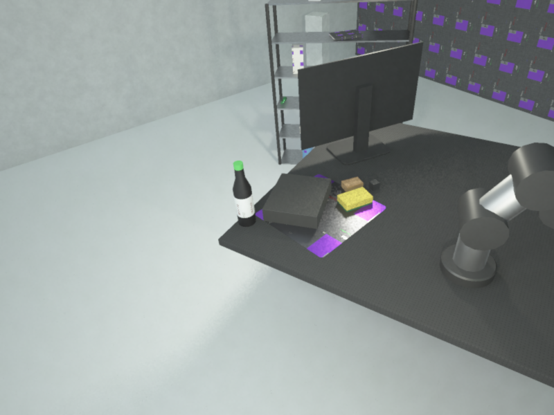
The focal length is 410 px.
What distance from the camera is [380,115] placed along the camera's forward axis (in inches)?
64.27

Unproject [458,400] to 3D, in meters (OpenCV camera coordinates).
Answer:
(0.685, 0.726, 1.553)

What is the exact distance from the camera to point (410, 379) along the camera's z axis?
1630 mm

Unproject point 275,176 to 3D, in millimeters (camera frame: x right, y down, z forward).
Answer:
(-12, -211, 2823)

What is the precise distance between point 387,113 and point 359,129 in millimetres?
148

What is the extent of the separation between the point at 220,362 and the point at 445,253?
42.03 inches

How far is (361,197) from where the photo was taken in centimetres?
139.5

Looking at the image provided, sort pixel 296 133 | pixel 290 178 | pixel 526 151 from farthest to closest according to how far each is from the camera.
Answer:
pixel 296 133
pixel 290 178
pixel 526 151

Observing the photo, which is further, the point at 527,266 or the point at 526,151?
the point at 527,266

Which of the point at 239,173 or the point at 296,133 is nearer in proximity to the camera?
the point at 239,173

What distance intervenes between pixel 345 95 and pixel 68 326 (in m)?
1.644

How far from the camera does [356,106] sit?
1551 millimetres

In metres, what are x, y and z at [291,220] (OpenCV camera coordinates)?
(0.046, 0.044, 1.345)

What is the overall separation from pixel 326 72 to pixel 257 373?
1213 mm

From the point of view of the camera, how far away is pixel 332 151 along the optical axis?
1.684 meters

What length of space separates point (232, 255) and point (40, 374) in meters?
1.017

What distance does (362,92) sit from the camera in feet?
4.943

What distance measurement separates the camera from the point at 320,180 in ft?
4.768

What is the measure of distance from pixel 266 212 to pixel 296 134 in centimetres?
156.0

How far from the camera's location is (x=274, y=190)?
4.687 ft

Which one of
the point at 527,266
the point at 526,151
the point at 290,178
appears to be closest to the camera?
the point at 526,151

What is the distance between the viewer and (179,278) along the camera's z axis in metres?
2.149

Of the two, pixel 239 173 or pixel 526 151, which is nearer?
pixel 526 151
